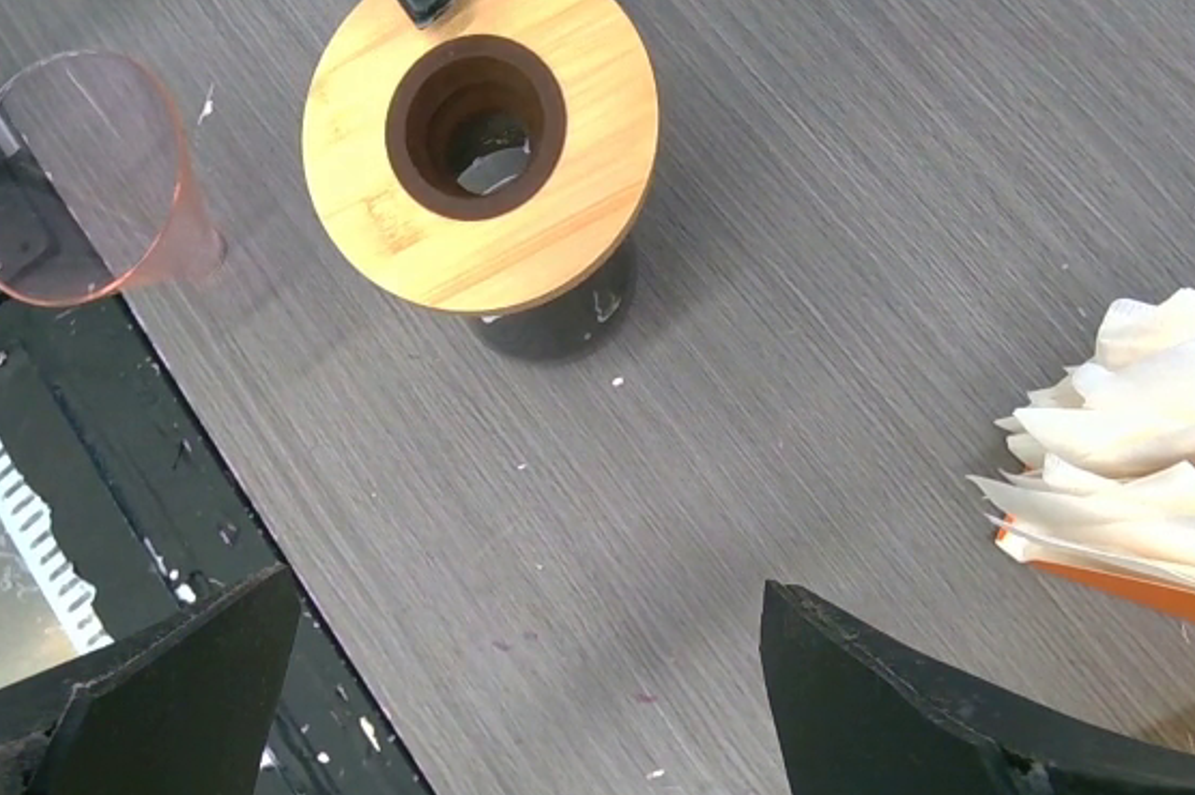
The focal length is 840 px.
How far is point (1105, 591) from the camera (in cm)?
35.8
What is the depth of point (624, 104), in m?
0.268
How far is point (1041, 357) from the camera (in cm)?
36.9
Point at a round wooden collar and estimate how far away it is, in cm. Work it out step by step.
Pixel: (542, 54)
Opposite edges: (304, 147), (656, 147)
Apparent size = 656 - 304 = 352 px
Real size ~ 12.0 cm
Distance from the camera = focal length * real size / apparent size = 840 * 12.0 / 352 = 28.6 cm
